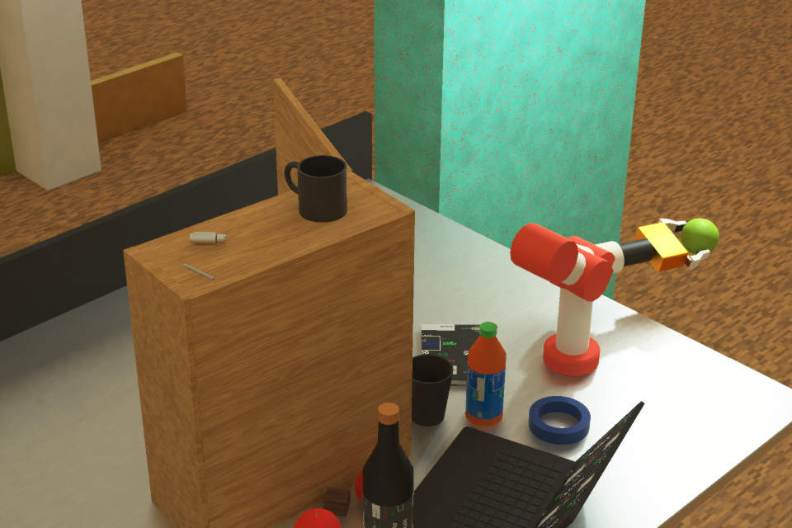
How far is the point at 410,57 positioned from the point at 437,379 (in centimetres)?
104.1

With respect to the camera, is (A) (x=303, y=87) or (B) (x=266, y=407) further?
(A) (x=303, y=87)

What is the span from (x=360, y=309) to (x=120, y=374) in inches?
25.29

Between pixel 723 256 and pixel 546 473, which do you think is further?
pixel 723 256

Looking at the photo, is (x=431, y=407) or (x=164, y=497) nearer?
(x=164, y=497)

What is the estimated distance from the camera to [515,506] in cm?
220.3

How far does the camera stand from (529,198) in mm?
3581

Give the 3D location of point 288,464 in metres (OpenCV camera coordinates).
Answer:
(-0.169, 0.315, 2.135)

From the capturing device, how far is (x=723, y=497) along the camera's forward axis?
11.384 ft

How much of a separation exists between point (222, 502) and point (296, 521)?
12.1 centimetres

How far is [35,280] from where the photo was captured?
2.62m

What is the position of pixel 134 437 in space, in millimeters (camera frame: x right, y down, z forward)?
(-455, 301, 2366)

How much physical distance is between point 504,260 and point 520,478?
0.71 meters

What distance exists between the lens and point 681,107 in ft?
17.93

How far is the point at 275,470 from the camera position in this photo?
83.51 inches

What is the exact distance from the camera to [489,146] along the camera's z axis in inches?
132.73

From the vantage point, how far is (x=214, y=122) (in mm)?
5318

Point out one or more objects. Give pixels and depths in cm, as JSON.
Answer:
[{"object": "block", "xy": [337, 501], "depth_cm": 218.8}, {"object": "bottle", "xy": [485, 378], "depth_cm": 234.6}]
